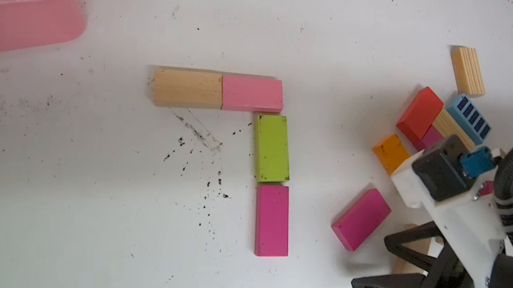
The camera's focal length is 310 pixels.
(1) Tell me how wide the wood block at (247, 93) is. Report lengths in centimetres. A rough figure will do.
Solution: 3 centimetres
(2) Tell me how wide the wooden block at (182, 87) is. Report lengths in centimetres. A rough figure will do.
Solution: 3 centimetres
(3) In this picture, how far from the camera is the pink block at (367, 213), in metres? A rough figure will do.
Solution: 0.32 metres
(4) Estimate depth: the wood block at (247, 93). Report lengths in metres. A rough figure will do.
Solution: 0.30 metres
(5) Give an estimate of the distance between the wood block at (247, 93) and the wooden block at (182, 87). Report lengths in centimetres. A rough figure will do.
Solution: 6 centimetres
